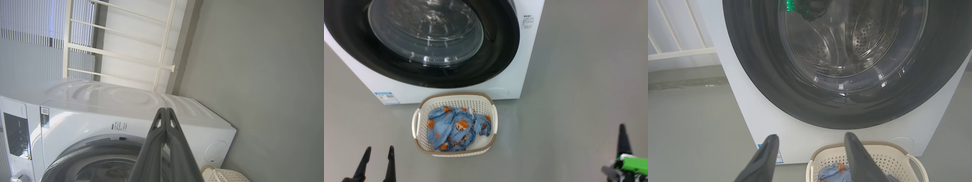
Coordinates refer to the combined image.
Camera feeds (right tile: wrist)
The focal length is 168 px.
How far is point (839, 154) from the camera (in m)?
0.516
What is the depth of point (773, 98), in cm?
39.2
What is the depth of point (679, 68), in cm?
122.9
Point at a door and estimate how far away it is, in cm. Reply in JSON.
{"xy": [759, 75], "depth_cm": 36.0}
